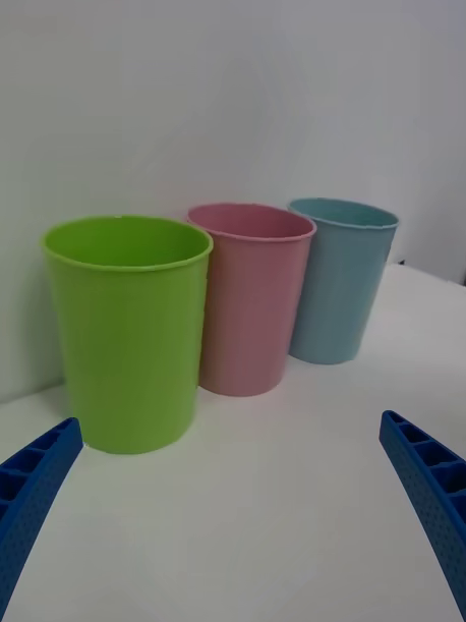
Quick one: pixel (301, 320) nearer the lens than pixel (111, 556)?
No.

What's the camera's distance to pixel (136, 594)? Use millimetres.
About 315 millimeters.

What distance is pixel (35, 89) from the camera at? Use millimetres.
About 375 millimeters.

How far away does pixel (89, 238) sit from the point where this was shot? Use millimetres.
About 441 millimeters.

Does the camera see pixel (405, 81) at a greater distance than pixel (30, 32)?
Yes.

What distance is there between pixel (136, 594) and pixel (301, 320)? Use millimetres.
About 396 millimeters.

